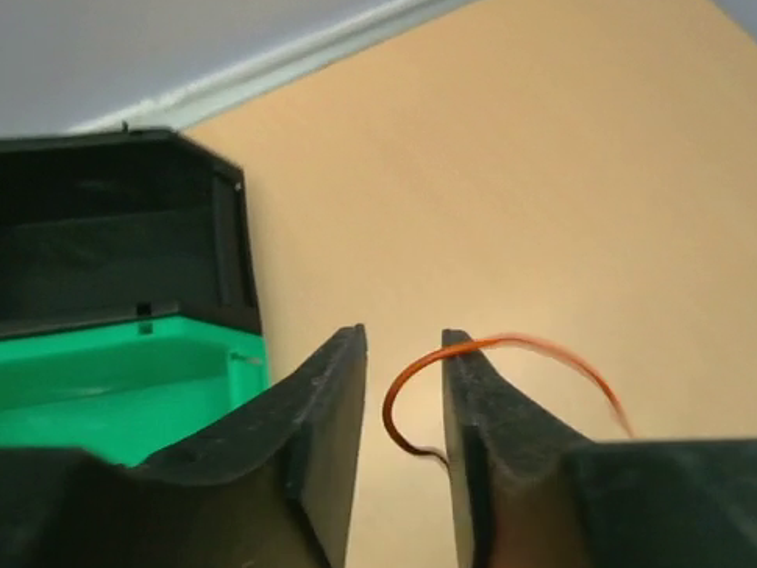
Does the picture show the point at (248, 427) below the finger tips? yes
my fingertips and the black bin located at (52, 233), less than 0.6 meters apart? yes
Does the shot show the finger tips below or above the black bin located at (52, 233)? below
